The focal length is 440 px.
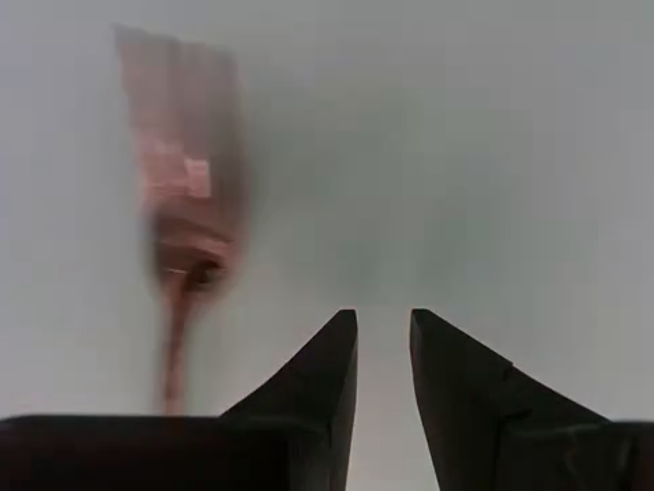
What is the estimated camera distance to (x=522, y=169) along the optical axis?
10.8cm

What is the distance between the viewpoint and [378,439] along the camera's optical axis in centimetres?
13.3

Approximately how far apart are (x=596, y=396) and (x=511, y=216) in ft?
0.196

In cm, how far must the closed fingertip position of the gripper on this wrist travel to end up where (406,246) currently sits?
2.3

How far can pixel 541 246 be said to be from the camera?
113 millimetres

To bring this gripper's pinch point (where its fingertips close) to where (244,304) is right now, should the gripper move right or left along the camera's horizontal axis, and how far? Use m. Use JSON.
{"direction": "left", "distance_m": 0.037}

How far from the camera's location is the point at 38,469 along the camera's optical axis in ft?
0.121

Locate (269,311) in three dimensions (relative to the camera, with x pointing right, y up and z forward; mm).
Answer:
(-16, -19, 125)

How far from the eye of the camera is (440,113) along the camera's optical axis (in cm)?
10.6

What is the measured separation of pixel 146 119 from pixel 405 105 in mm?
65

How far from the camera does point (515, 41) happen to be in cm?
10.1

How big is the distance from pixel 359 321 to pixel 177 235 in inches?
2.16

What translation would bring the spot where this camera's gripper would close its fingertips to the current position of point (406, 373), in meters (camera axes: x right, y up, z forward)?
(0.009, -0.017, 0.017)

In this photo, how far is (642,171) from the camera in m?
0.105

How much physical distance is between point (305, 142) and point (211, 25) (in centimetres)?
3.5

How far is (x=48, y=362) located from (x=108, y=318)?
0.026 meters

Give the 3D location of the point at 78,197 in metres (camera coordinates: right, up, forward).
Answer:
(-0.067, 0.013, 0.121)

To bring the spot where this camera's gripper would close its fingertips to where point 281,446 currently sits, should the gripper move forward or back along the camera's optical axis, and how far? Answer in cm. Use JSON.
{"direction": "back", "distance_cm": 7.4}

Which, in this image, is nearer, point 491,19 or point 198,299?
point 491,19

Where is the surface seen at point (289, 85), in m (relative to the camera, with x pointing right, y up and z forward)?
(-0.009, 0.039, 0.108)

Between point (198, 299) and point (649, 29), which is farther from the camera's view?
point (198, 299)

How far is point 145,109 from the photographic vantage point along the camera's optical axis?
0.113 metres

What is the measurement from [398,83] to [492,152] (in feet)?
0.093

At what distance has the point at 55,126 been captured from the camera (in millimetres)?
116

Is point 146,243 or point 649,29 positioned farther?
point 146,243
